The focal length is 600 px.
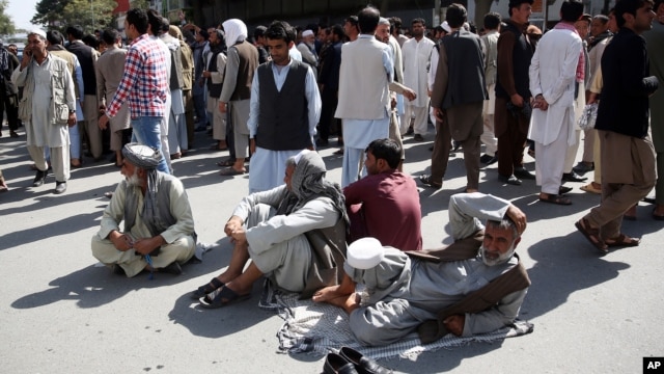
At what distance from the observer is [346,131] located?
6027mm

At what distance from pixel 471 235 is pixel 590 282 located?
4.13ft

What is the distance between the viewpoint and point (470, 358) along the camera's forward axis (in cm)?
330

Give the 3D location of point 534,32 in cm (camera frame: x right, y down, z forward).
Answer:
(235, -179, 694)

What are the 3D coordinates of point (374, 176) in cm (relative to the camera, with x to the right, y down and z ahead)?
(29, -8, 415)

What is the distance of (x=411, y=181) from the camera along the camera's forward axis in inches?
165

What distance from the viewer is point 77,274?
4676 mm

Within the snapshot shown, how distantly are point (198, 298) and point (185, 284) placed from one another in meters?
0.32

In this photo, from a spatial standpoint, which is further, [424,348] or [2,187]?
[2,187]

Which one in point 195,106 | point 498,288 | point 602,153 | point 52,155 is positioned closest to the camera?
point 498,288

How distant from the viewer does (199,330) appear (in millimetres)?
3705

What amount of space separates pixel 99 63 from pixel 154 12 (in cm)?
136

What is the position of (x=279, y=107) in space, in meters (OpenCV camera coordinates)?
(-0.47, -0.70, 5.32)

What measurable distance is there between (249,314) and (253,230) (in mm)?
570

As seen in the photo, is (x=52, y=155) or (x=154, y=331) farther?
(x=52, y=155)

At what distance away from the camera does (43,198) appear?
6.96 m

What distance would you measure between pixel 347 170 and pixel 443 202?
1.10 metres

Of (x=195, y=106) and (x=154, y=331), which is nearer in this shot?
(x=154, y=331)

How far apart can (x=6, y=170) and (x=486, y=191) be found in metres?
6.77

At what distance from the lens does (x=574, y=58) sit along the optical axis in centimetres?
573

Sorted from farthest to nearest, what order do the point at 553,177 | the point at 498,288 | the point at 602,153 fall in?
the point at 553,177, the point at 602,153, the point at 498,288

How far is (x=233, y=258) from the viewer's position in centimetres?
416

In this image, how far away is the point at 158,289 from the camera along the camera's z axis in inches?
171
